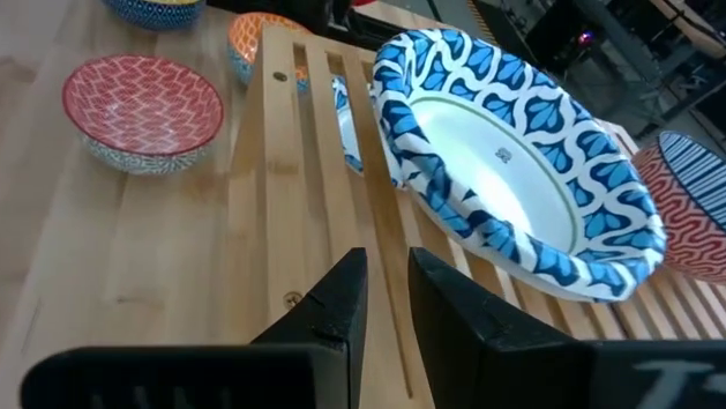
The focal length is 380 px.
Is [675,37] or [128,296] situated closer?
[128,296]

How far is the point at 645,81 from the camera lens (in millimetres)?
3051

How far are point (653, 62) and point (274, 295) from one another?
393.2 cm

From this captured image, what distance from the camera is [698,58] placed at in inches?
117.45

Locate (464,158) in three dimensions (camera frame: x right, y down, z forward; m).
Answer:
(0.068, -0.031, 0.253)

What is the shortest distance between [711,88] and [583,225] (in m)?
4.147

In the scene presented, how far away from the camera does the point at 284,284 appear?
15.5 cm

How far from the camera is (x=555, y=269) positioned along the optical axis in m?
0.148

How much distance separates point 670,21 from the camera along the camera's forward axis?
2.891m

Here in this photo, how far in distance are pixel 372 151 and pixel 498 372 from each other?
17.7 cm

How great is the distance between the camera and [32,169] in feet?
0.984

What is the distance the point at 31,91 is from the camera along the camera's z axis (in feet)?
1.109

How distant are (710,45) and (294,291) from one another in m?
3.903

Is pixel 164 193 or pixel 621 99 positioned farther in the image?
pixel 621 99

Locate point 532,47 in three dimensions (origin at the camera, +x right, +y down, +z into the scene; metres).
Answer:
(1.628, -1.502, 3.608)

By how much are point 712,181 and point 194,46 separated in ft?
1.795

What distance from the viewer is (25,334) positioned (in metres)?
0.240

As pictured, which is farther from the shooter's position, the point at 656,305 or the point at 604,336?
the point at 656,305

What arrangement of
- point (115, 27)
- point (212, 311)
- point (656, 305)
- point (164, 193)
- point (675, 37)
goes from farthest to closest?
point (675, 37)
point (115, 27)
point (164, 193)
point (212, 311)
point (656, 305)

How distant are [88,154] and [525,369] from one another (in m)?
0.389

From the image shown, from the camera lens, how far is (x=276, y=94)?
21.9cm

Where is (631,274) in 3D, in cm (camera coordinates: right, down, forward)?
(11.8, 3.1, 16.5)

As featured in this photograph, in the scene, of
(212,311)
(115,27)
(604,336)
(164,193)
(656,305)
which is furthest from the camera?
(115,27)
